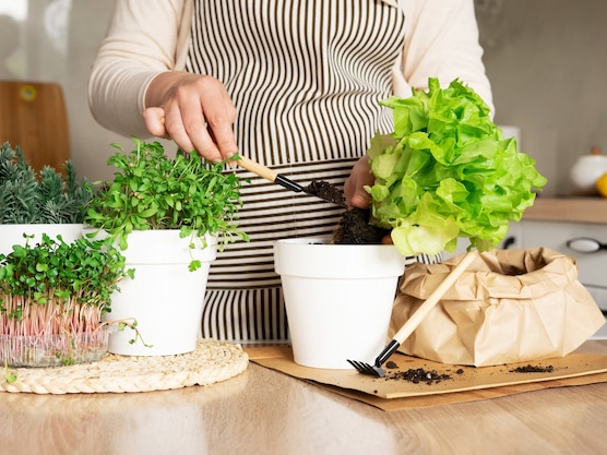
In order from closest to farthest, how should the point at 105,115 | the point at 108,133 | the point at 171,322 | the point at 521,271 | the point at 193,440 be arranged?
the point at 193,440 → the point at 171,322 → the point at 521,271 → the point at 105,115 → the point at 108,133

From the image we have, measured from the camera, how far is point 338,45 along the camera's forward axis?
128 cm

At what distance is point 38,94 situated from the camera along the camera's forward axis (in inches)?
135

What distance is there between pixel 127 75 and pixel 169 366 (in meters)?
0.53

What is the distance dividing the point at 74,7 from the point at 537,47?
198cm

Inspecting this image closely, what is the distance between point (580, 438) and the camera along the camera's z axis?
0.68 metres

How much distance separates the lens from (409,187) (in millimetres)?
873

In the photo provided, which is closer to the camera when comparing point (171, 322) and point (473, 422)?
point (473, 422)

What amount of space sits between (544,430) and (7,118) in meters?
3.08

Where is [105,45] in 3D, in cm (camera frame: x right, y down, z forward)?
(-32, -30, 133)

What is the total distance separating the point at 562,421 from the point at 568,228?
6.65 ft

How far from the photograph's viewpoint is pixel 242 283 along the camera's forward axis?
126 centimetres

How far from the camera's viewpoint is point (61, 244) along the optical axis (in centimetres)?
80

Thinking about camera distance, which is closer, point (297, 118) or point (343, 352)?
point (343, 352)

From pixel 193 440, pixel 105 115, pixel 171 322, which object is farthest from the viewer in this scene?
pixel 105 115

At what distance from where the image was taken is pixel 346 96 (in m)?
1.28

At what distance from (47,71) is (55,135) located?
0.29m

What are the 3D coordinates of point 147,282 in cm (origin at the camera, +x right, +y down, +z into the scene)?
(-17, 6, 90)

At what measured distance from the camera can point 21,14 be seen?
3460 mm

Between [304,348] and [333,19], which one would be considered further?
[333,19]

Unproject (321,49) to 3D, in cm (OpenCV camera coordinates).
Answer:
(3, -27, 126)

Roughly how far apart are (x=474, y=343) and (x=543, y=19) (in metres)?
2.82

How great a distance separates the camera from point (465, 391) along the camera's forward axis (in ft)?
2.72
